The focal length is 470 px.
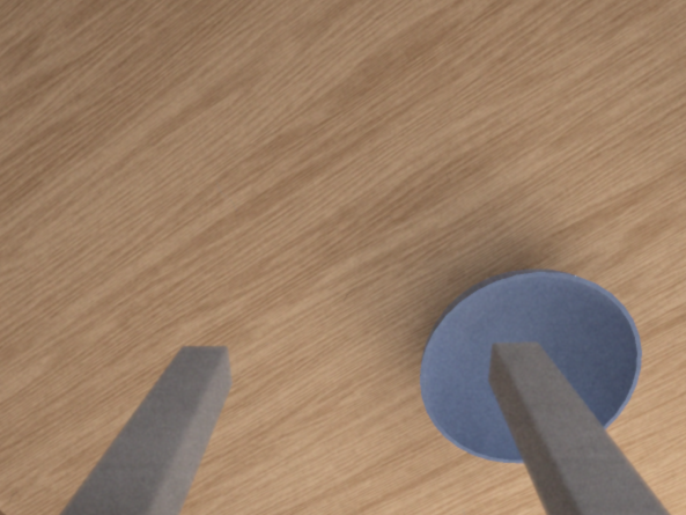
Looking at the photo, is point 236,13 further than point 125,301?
No

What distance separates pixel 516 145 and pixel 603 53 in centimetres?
7.4

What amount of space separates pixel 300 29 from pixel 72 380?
311mm

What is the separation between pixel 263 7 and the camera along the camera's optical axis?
11.07 inches

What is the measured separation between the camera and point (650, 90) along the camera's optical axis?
29.2cm

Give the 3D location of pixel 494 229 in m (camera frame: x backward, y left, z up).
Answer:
(-0.325, -0.107, 0.020)

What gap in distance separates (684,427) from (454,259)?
0.250 metres

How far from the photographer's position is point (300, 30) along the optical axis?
0.935 ft

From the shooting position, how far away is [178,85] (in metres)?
0.297

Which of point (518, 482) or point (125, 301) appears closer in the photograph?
point (125, 301)

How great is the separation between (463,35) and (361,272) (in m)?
0.169

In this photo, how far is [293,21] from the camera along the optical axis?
283 millimetres

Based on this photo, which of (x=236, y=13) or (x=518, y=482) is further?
(x=518, y=482)

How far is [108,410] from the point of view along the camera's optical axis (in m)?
0.380

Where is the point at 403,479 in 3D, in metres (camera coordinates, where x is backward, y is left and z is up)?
(-0.400, -0.052, -0.190)

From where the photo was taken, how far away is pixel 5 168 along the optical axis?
1.039 ft

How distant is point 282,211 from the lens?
1.060 feet
